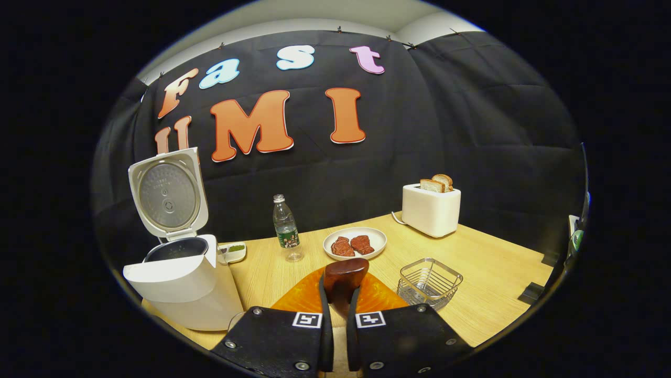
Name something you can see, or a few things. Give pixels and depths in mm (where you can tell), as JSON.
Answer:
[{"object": "rice cooker", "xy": [181, 280]}, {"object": "table", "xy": [482, 283]}, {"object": "small dish", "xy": [233, 252], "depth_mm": 504}, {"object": "wooden spoon", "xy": [343, 279], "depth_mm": 79}, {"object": "wire basket", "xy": [429, 282]}, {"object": "clear water bottle", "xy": [286, 229]}]

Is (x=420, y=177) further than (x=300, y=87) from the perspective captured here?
Yes

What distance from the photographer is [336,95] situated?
24.63 inches

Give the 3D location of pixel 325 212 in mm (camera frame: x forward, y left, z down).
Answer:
(722, 56, 98)

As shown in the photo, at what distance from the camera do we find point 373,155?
0.722 meters

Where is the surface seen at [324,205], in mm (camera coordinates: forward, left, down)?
(716, 57, 59)

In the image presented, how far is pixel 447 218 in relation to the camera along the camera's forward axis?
1.382 feet

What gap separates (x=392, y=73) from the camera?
2.159 ft

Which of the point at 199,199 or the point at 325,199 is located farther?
the point at 325,199

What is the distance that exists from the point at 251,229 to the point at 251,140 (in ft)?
1.402

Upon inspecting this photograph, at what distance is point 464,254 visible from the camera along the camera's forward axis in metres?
0.324

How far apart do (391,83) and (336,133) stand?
0.456 meters

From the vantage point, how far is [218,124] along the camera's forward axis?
0.522 meters

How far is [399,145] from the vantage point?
0.742m

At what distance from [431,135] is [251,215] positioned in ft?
3.278

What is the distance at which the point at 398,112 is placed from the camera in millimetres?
707

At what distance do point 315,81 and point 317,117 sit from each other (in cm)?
21.1
